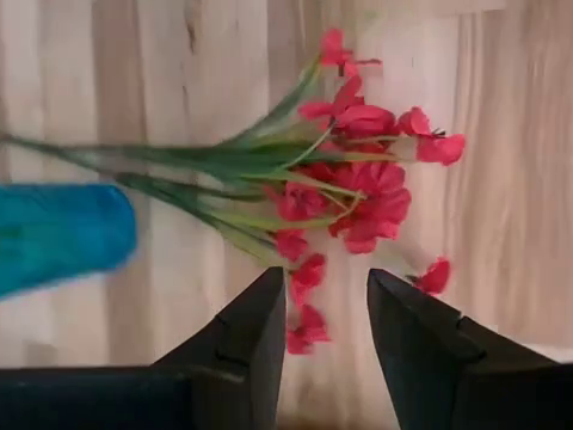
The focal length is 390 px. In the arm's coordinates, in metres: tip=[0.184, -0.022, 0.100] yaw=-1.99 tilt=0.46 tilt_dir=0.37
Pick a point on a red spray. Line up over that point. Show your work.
Red spray: at (353, 192)
Spot straight below the gripper: (377, 243)
Error right in the image ≈ -0.011 m
Error up in the image ≈ 0.026 m
Image right, in the arm's axes = (cos(yaw), sin(yaw)) = (cos(-1.99), sin(-1.99)) = (-0.407, -0.913)
Image up, in the arm's axes = (-sin(yaw), cos(yaw)) = (0.913, -0.407)
Move = error right × image right + error up × image up = -0.011 × (-0.407, -0.913) + 0.026 × (0.913, -0.407) = (0.028, -0.001) m
Goal = tip + move = (0.184, -0.022) + (0.028, -0.001) = (0.212, -0.023) m
Distance to move = √(0.028² + (-0.001)²) = 0.028 m
Already lined up (within 0.02 m)? 0.028 ≥ 0.02, so no
